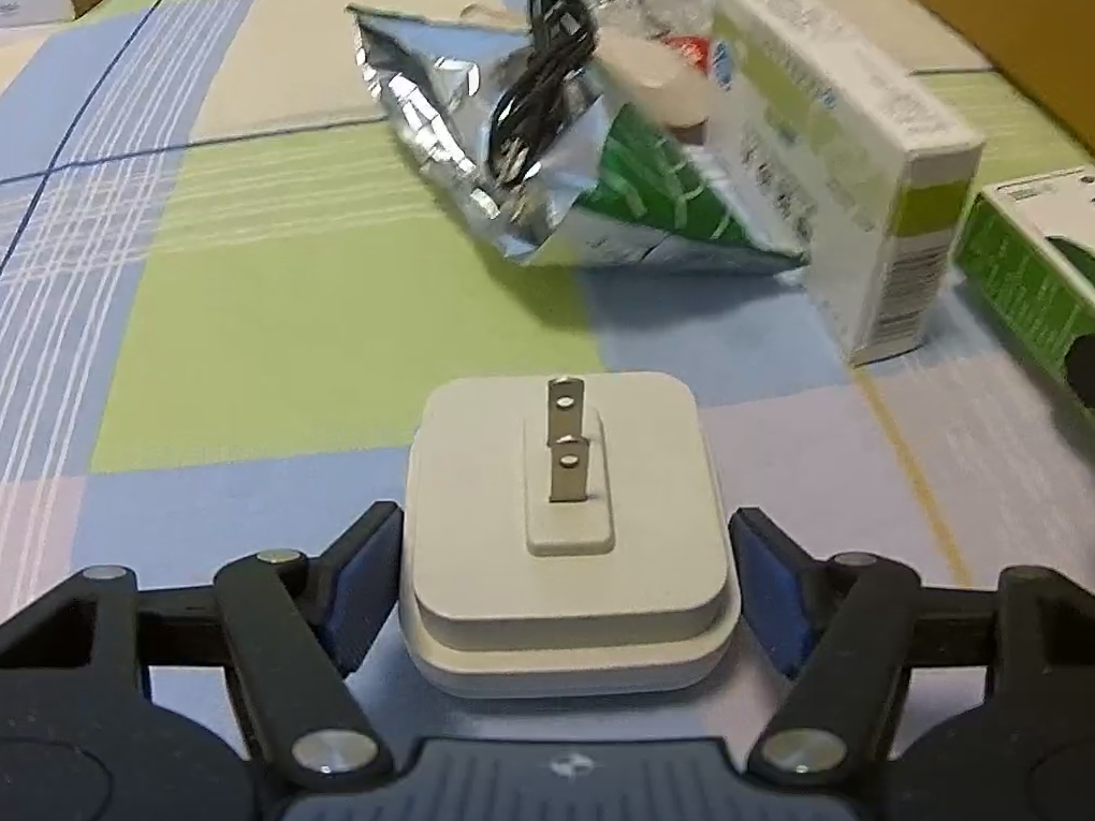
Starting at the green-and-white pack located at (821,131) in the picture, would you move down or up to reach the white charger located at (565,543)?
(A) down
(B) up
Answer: (A) down
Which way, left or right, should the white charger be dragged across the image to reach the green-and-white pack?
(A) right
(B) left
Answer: (A) right
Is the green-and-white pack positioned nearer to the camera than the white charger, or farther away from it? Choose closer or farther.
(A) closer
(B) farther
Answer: (B) farther
